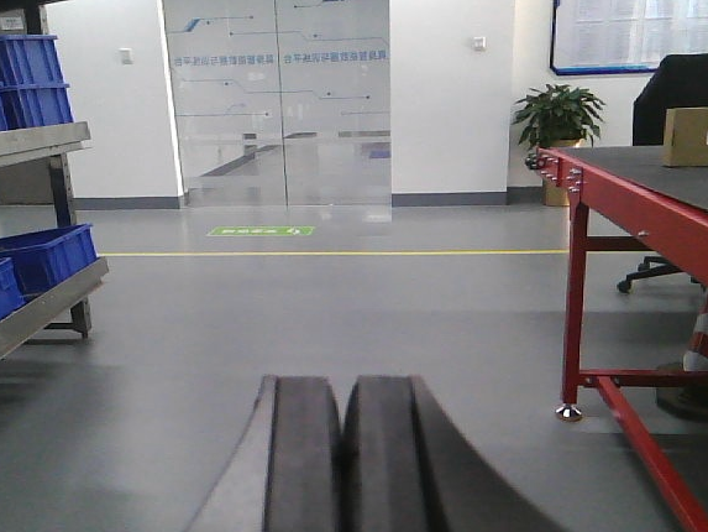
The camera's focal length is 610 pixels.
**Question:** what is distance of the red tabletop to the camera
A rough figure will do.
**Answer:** approximately 5 ft

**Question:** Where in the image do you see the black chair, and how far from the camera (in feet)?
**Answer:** 690,79, 9 ft

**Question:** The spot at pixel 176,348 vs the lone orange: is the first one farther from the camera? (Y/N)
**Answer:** not in this picture

